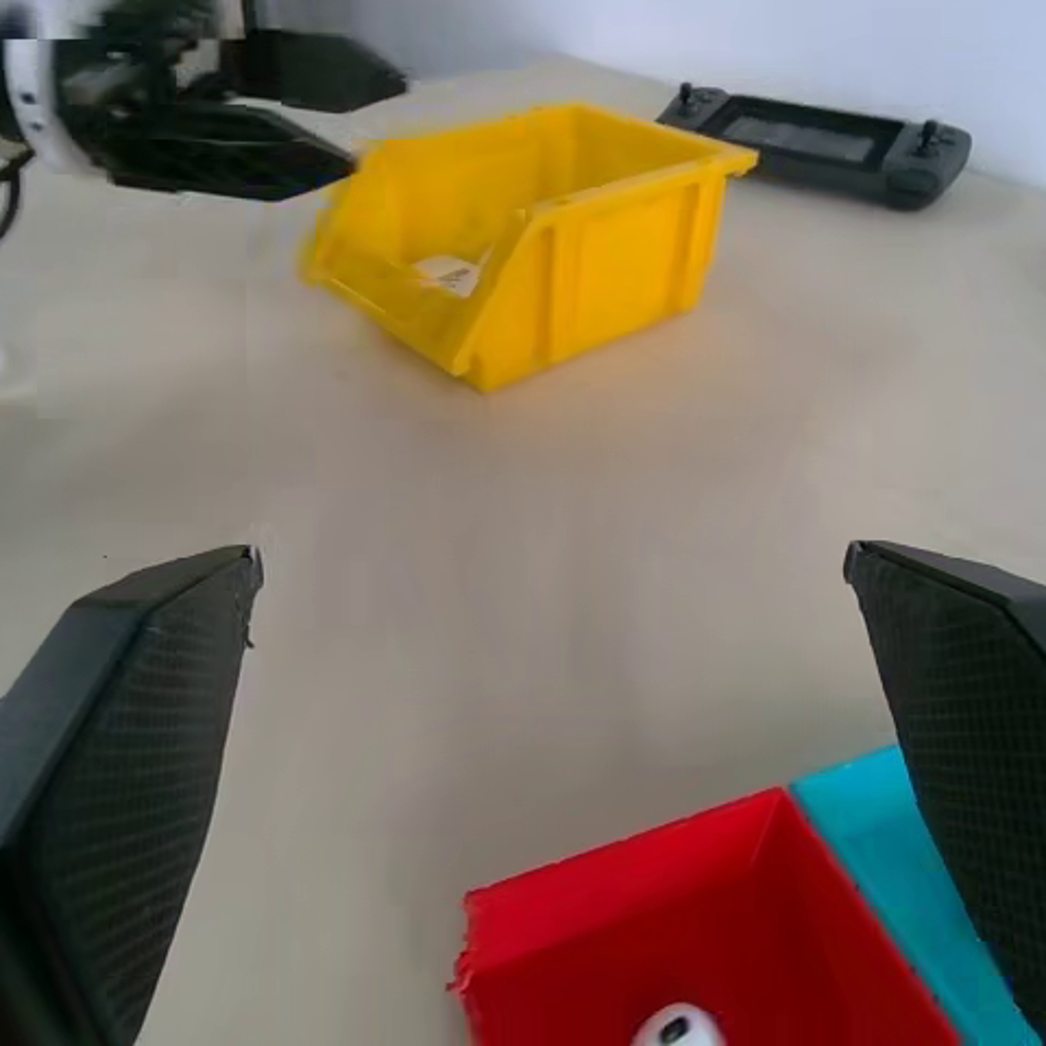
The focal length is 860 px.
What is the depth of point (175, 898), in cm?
7.5
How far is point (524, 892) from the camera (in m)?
0.179
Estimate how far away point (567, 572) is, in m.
0.300
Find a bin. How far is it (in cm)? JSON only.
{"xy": [508, 245], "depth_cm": 33.9}
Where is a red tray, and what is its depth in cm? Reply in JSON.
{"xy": [726, 914], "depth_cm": 19.9}
